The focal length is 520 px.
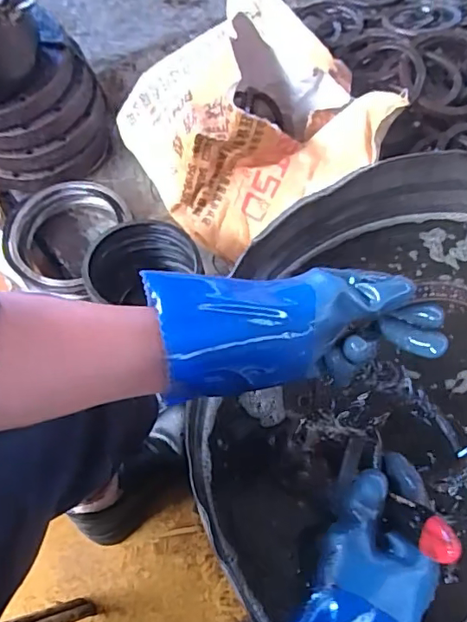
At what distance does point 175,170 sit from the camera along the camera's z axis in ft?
2.784

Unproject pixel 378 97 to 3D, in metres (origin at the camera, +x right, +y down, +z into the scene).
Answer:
(0.213, -0.287, 0.801)

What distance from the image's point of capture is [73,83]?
94.1cm

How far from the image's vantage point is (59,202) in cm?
94.7

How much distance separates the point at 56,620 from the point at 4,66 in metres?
0.743

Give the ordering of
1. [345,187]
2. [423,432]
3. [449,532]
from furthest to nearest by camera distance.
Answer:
1. [345,187]
2. [423,432]
3. [449,532]

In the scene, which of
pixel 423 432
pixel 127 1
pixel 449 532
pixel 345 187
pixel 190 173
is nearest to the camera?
pixel 449 532

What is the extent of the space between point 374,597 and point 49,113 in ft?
2.800

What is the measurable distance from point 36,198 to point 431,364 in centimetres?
69.2

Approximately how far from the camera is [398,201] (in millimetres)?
576

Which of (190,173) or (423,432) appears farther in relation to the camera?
(190,173)

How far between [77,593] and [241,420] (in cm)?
42.1

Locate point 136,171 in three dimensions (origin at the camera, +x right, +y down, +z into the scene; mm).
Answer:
(-152, -215, 987)

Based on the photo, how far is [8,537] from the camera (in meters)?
0.412

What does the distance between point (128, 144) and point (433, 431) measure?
72.5cm

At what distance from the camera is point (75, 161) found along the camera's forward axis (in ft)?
3.170

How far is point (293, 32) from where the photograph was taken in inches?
33.71

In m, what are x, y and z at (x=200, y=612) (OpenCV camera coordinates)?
(-0.048, 0.430, 0.680)

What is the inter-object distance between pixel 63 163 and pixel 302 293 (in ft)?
2.292

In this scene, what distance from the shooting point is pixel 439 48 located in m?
0.980

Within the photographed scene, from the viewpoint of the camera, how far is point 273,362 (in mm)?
374

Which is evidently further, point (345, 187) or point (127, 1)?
point (127, 1)
